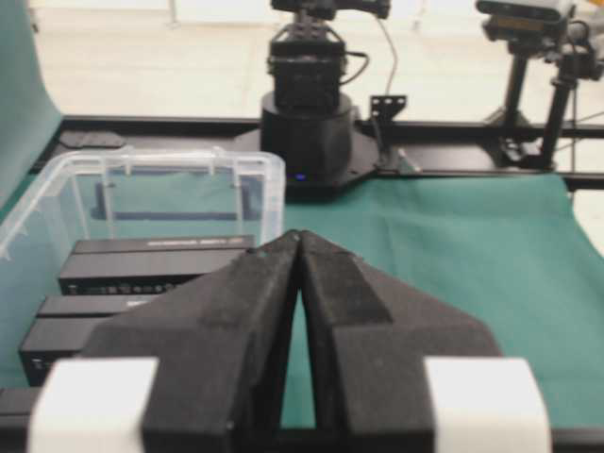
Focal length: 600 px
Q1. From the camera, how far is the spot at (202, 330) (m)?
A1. Roughly 0.089 m

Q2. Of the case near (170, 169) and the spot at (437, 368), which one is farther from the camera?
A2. The case near (170, 169)

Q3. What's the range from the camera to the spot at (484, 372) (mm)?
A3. Roughly 75 mm

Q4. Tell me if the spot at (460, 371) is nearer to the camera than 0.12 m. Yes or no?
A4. Yes

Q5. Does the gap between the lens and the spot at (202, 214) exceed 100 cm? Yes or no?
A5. No

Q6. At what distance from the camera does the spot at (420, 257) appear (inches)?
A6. Roughly 25.8 in

